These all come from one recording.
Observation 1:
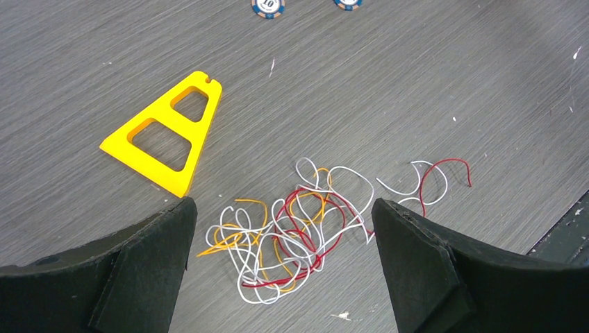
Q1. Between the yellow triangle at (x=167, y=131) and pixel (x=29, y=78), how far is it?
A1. 5.8 in

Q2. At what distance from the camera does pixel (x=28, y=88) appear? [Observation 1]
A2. 12.0 in

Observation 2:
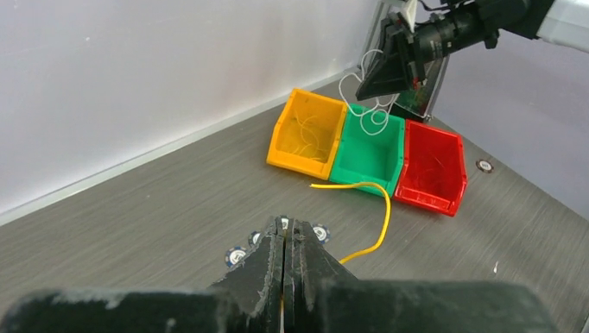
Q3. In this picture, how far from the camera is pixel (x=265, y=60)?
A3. 31.4 in

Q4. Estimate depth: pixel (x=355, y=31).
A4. 37.9 in

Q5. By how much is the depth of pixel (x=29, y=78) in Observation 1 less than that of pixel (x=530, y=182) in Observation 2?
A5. 20.4 in

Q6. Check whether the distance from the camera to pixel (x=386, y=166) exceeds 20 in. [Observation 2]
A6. yes

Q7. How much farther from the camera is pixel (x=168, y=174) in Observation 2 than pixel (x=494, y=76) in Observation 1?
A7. 10.7 in

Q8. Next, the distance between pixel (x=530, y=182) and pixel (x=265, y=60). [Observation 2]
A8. 25.3 in

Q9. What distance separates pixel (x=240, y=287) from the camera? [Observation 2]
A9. 3.0 in

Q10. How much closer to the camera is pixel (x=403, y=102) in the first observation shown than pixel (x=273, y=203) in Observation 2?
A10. 11.5 in

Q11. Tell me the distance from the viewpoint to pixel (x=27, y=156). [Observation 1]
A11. 11.7 in

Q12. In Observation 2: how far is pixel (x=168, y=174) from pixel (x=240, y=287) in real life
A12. 25.0 in

